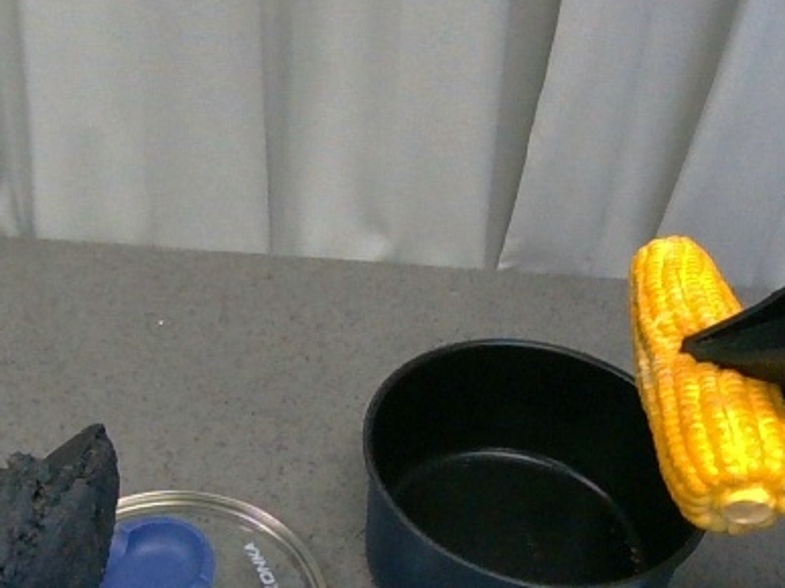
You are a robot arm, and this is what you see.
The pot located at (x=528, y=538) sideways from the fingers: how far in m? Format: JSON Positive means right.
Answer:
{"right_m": 0.078}
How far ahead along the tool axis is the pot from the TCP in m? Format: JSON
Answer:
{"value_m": 0.251}
